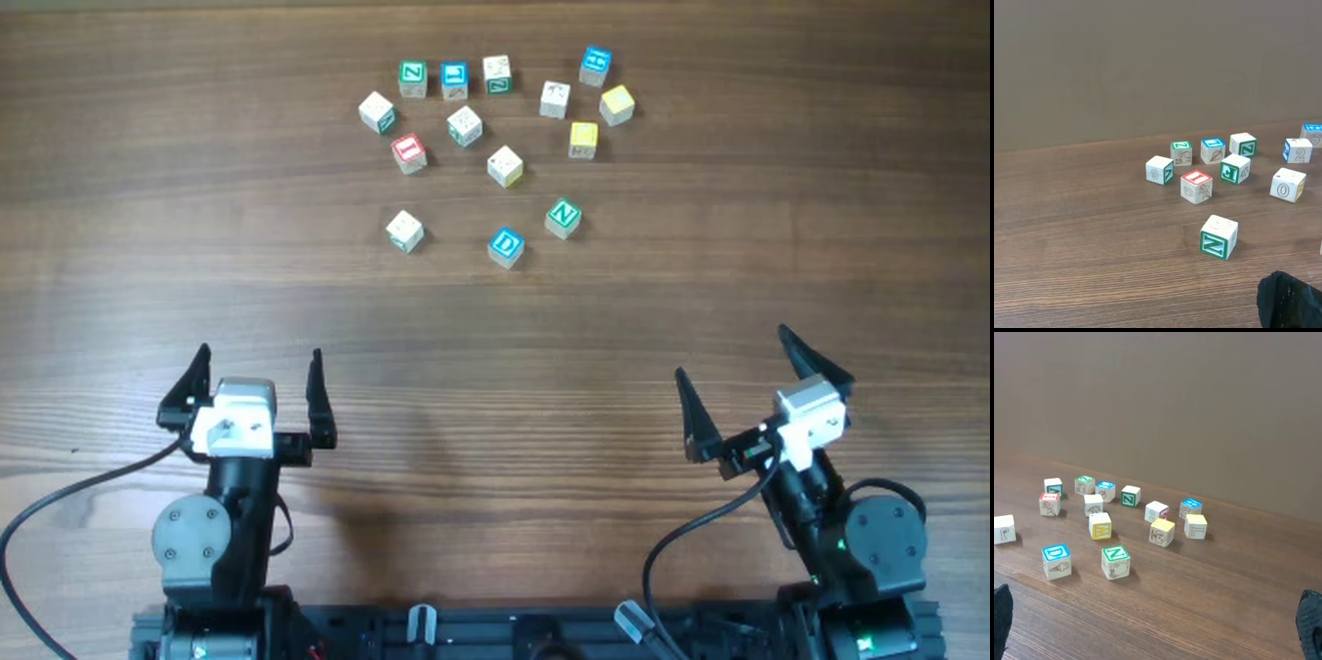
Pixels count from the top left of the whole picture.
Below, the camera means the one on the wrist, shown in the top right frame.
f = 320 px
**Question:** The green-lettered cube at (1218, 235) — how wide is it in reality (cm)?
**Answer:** about 3.7 cm

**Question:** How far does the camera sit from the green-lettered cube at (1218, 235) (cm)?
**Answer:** about 31.9 cm

